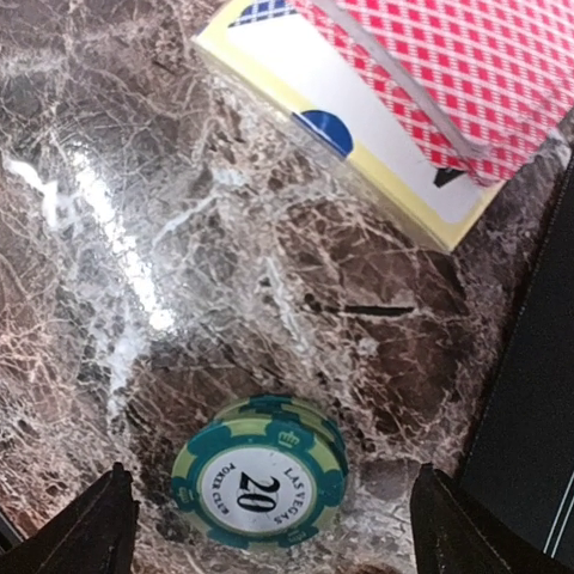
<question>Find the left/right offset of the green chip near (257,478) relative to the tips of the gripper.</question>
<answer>4 mm left</answer>
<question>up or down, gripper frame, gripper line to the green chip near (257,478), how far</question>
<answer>12 mm up</answer>
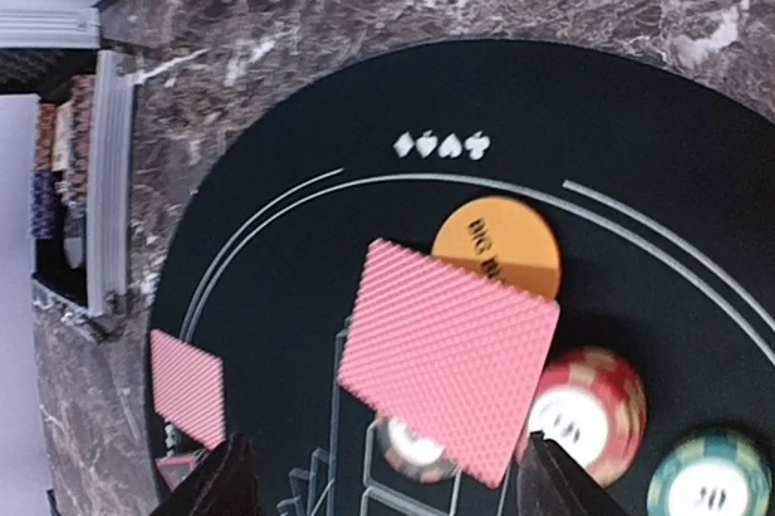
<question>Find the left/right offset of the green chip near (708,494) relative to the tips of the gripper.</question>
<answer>98 mm right</answer>
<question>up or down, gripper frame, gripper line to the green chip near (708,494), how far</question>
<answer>41 mm down</answer>
